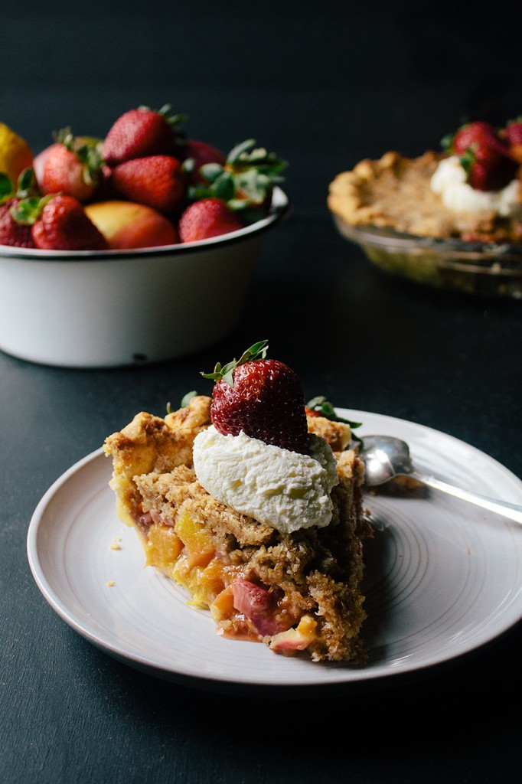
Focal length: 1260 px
the whipped cream dollop at x=267, y=478 depth (from camera) = 41.7 centimeters.
nearer the camera, the slice of pie or the strawberry leaves at x=239, y=180 = The slice of pie.
the ripe strawberry at x=259, y=400 observed depth = 42.6 centimeters.
distance camera to pixel x=473, y=184 = 73.0 centimeters.
depth to pixel x=195, y=543 = 43.6 centimeters.
